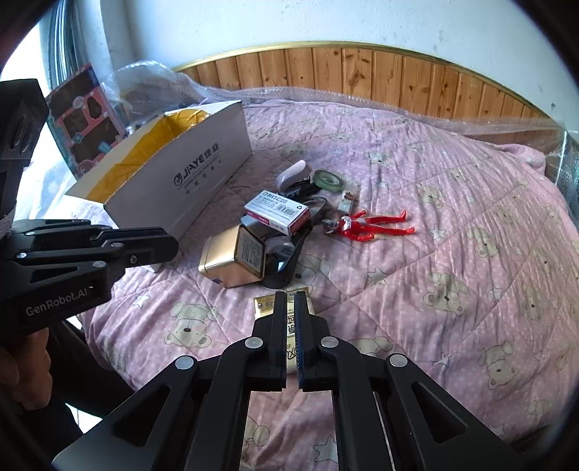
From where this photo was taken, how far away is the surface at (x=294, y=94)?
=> approx. 25.0 in
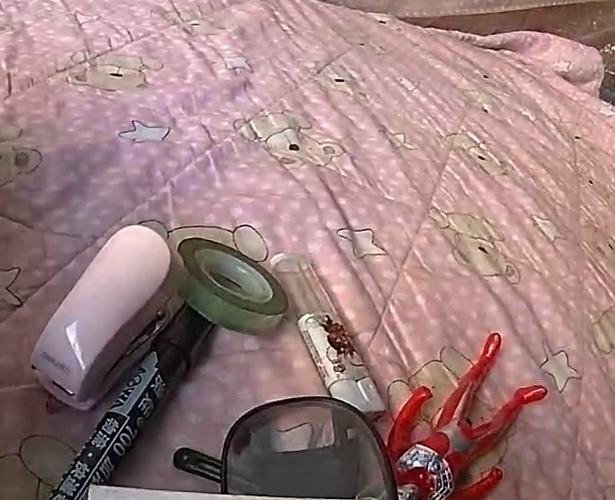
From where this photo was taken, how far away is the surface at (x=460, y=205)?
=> approx. 14.1 in
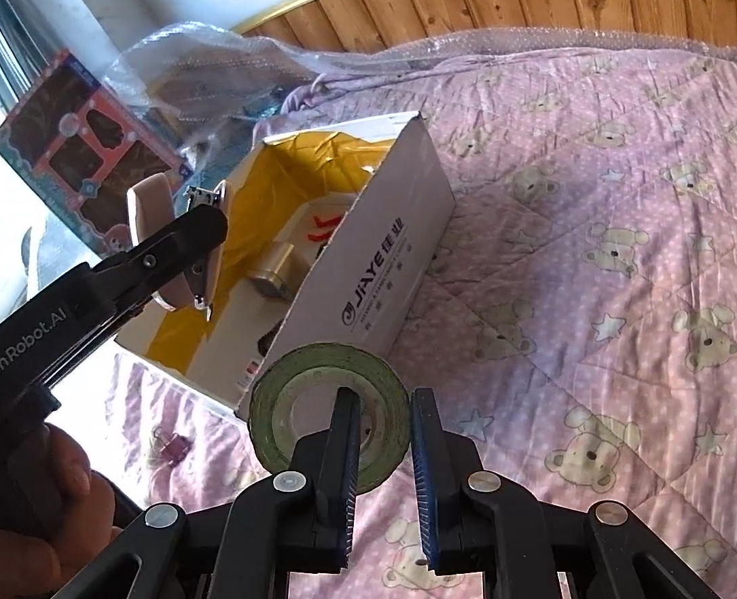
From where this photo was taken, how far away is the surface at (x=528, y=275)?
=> approx. 13.9 in
